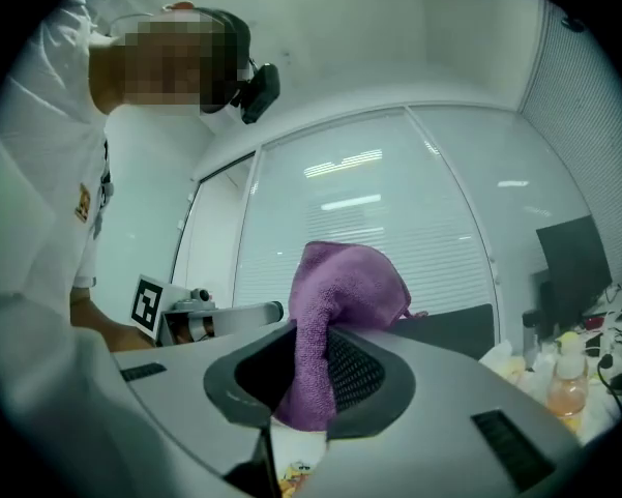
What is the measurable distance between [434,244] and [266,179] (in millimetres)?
1115

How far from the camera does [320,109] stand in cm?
114.2

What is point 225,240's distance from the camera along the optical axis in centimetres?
185.0

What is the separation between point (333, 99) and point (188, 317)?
1.862 metres

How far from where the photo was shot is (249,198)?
3.469 ft

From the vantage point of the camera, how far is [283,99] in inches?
61.18

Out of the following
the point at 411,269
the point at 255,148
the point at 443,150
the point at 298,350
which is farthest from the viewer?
the point at 255,148

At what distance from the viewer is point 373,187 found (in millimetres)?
760

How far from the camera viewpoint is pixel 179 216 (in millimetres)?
1328

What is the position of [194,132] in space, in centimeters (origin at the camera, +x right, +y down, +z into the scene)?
(-163.2, -161.6, 154.1)

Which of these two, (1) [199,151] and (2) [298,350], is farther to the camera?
(1) [199,151]

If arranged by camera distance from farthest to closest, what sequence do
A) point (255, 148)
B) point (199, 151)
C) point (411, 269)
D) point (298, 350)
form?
point (199, 151), point (255, 148), point (411, 269), point (298, 350)

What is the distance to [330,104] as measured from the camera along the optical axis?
1.128 meters

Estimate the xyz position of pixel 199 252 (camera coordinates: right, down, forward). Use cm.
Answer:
(-128.4, 4.3, 157.1)

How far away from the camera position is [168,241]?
119.9 centimetres

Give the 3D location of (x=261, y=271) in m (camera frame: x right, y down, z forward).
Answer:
(-0.268, 0.124, 0.817)

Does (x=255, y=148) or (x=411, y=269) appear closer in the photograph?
(x=411, y=269)

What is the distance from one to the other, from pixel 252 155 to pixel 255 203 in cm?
68.1

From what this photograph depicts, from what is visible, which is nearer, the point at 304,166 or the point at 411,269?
the point at 411,269

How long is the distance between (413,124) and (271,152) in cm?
114.9

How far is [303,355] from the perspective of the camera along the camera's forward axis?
0.088 meters

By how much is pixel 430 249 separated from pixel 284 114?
181.0 cm

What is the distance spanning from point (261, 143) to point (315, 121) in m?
0.527
